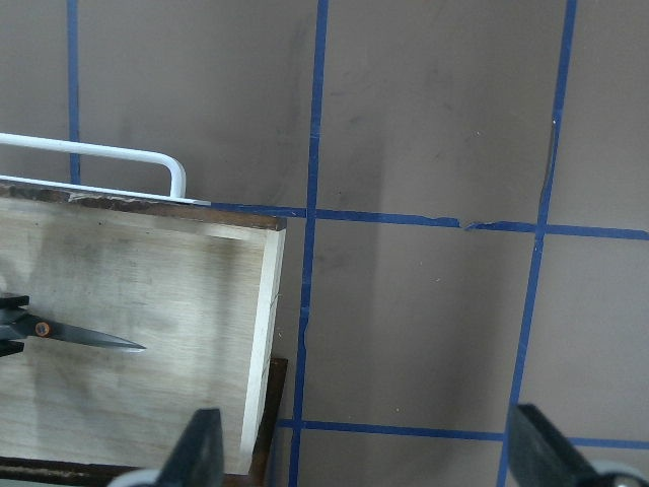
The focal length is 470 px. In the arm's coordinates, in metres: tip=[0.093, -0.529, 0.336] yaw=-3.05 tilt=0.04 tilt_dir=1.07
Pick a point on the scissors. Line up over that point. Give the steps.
Scissors: pixel (18, 325)
Going straight down, the gripper lands at: (345, 259)
Error right in the image ~ -0.257 m
Error up in the image ~ -0.025 m
Image right, in the arm's axes = (cos(yaw), sin(yaw)) = (cos(-3.05), sin(-3.05)) = (-0.996, -0.091)
Image up, in the arm's axes = (-sin(yaw), cos(yaw)) = (0.091, -0.996)
Move = error right * image right + error up * image up = -0.257 * (-0.996, -0.091) + (-0.025) * (0.091, -0.996) = (0.254, 0.048) m
Goal = tip + move = (0.093, -0.529) + (0.254, 0.048) = (0.347, -0.481) m
Length of the move = sqrt(0.254**2 + 0.048**2) = 0.258 m
Lined up to begin with (within 0.02 m)? 0.258 >= 0.02, so no
